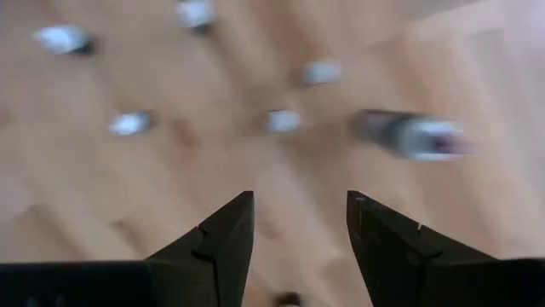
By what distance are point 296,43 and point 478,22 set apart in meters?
0.174

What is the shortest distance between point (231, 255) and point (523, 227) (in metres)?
0.380

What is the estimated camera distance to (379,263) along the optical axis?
7.8cm

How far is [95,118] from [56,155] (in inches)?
2.09

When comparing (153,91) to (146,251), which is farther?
(146,251)

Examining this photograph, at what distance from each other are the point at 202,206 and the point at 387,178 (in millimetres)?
191

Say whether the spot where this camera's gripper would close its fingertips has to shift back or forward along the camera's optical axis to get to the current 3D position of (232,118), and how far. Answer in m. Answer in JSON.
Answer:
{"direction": "forward", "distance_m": 0.151}

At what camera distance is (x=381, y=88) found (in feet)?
0.867

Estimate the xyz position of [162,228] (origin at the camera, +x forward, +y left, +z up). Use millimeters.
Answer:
(278, 114, -74)

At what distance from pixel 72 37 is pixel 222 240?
225mm

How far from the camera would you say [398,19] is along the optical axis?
25.2cm

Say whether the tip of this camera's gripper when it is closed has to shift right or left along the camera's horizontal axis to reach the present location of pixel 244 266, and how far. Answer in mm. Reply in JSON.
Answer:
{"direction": "left", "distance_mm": 20}

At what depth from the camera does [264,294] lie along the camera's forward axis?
0.302m

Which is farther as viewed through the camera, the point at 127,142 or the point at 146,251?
the point at 146,251

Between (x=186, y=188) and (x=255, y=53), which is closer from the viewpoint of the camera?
(x=255, y=53)

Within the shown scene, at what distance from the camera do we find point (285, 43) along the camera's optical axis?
0.250 meters

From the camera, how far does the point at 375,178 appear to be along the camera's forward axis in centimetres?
28.3

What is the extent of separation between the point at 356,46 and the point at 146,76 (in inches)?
7.64

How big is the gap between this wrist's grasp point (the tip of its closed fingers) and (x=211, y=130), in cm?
17.3

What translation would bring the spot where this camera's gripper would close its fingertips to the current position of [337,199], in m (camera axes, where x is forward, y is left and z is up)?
(0.176, -0.055, -0.029)

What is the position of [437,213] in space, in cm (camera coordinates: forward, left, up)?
(29.7, -17.6, -6.4)

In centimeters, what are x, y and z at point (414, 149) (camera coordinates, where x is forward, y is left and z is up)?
(18.7, -9.5, 0.3)

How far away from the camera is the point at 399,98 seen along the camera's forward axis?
268 mm

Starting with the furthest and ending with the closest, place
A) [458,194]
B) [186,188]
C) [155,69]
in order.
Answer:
[458,194]
[186,188]
[155,69]

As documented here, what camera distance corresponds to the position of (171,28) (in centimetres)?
24.0

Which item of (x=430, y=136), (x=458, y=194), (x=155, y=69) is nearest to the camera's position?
(x=430, y=136)

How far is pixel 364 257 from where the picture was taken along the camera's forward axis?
0.088 metres
